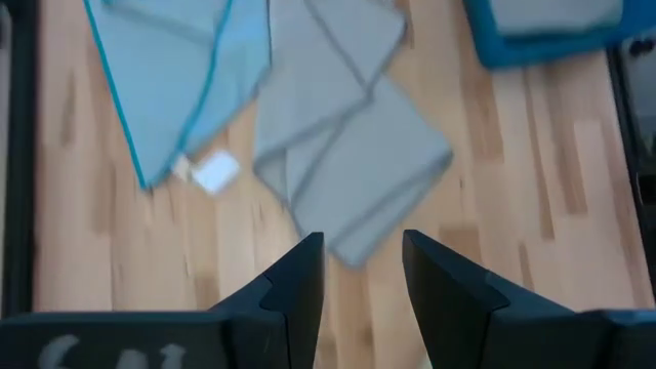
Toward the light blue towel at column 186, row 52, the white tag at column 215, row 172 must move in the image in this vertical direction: up.
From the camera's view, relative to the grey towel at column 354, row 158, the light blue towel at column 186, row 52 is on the left.
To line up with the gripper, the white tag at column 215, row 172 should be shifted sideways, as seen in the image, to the right.
